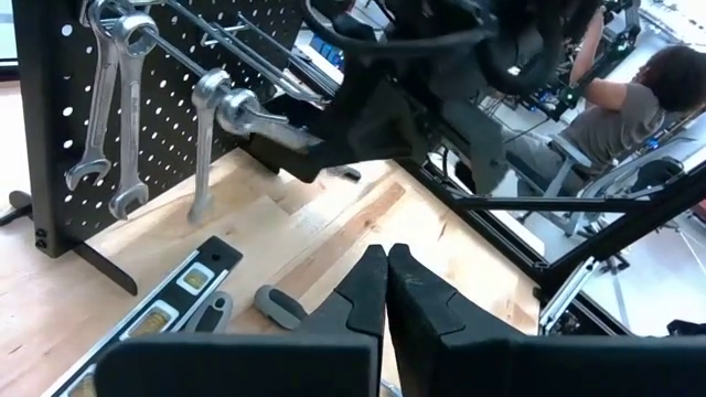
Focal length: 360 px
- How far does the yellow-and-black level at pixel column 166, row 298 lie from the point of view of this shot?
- roughly 31.0 cm
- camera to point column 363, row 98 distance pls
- roughly 22.7 cm
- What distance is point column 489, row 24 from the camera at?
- roughly 20.5 cm
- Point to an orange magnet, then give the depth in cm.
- orange magnet not visible
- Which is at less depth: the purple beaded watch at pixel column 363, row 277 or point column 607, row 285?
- not in this picture
